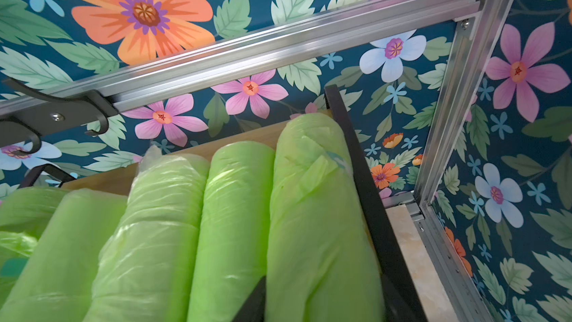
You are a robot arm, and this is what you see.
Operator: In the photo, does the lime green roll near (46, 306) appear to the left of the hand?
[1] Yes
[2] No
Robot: 1
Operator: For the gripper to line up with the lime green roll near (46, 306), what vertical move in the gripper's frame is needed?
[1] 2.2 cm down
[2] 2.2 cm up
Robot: 1
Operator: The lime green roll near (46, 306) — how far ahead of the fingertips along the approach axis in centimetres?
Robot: 0.6 cm
